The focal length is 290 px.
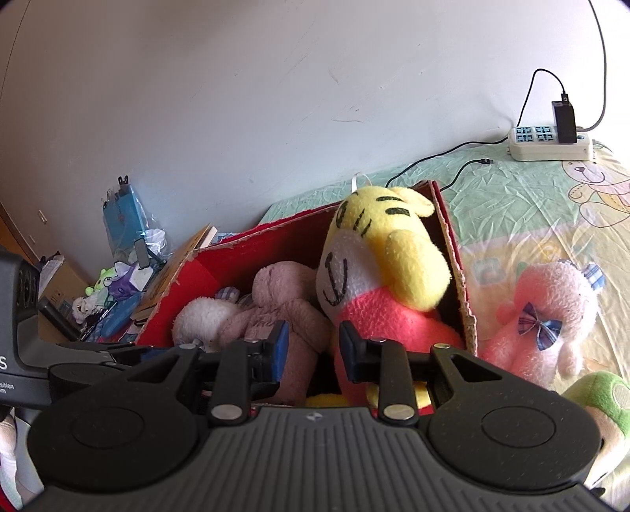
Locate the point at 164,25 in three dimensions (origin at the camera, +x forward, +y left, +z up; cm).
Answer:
(46.3, 35.6, 54.4)

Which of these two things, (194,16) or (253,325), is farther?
(194,16)

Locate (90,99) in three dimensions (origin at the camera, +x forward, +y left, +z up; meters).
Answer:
(0.626, 0.711, 0.495)

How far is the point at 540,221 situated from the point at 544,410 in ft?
1.19

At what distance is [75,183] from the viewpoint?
0.89 m

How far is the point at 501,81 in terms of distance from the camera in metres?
0.41

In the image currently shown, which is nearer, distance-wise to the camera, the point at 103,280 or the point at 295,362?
the point at 295,362

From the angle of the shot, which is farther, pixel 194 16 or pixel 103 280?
pixel 103 280

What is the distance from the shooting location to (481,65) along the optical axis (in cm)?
40.8

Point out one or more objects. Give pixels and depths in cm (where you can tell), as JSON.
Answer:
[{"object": "green plush", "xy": [602, 401]}, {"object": "pink plush", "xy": [551, 310], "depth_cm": 16.7}, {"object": "box", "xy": [452, 252], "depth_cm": 16.7}, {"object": "green bedsheet", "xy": [512, 189], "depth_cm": 37.4}, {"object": "power strip", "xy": [551, 143], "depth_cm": 35.2}, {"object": "bear", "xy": [284, 303], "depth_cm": 24.8}]

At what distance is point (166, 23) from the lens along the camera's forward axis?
46.0 centimetres

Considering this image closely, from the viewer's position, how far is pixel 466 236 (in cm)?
35.3

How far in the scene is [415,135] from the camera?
1.801 feet

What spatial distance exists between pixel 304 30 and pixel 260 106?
199mm

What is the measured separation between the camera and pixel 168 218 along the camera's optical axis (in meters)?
0.88

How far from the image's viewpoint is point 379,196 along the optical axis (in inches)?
7.44

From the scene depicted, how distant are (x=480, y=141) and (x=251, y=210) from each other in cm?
59.6

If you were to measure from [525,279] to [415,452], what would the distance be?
0.22 m
